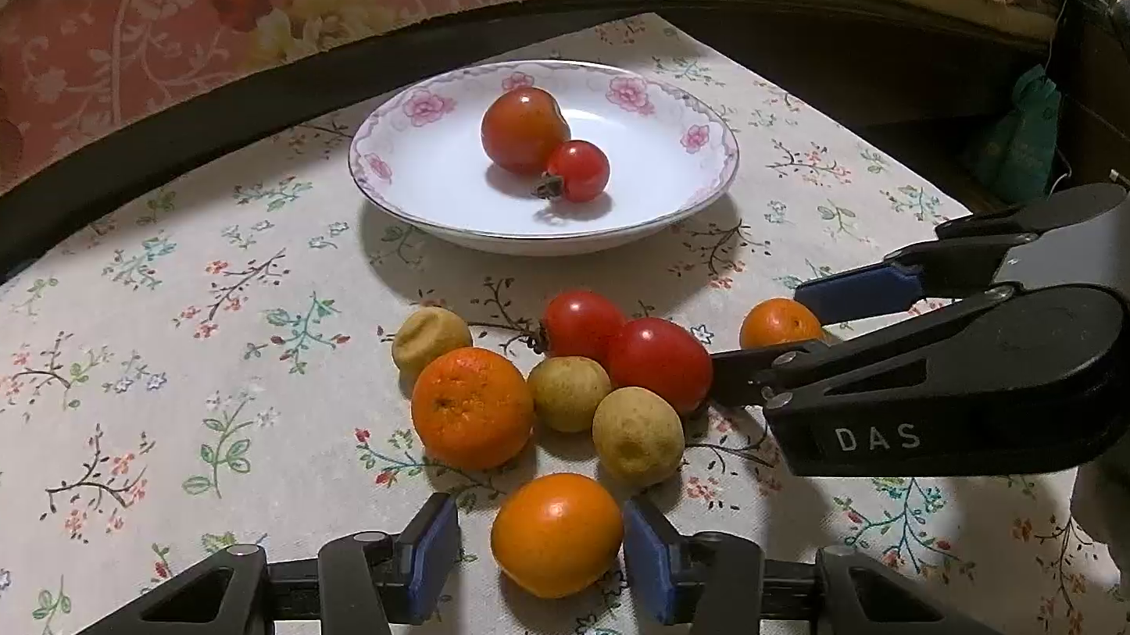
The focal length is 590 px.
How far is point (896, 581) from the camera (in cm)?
7.8
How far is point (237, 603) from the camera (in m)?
0.075
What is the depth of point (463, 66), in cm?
34.7
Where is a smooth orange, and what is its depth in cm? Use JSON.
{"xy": [556, 533], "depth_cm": 13.5}
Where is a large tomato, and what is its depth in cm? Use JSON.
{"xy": [523, 130], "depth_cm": 25.1}
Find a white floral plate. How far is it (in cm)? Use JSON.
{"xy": [688, 119], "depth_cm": 28.0}
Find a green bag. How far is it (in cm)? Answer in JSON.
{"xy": [1017, 133], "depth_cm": 78.1}
